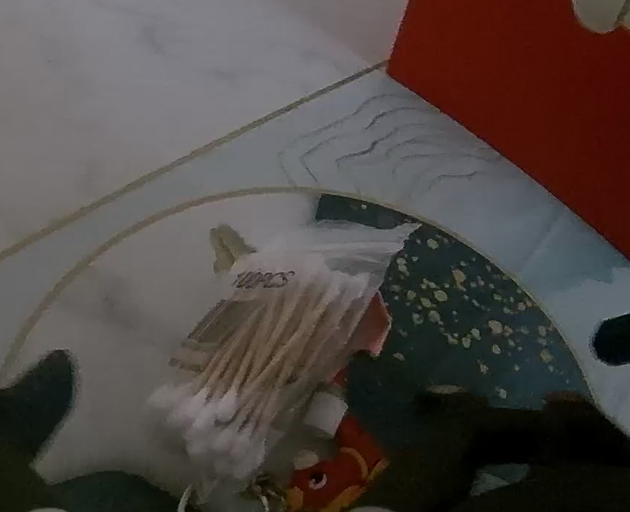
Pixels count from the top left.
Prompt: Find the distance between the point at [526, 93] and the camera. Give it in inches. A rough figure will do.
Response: around 11 inches

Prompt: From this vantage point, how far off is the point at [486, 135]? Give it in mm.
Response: around 316 millimetres

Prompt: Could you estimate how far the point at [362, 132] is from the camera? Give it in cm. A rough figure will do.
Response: around 29 centimetres

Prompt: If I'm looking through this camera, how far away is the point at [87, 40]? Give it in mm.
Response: around 290 millimetres

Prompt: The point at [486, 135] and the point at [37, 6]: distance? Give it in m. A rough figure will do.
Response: around 0.30 metres

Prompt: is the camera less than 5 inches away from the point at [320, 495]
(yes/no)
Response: no

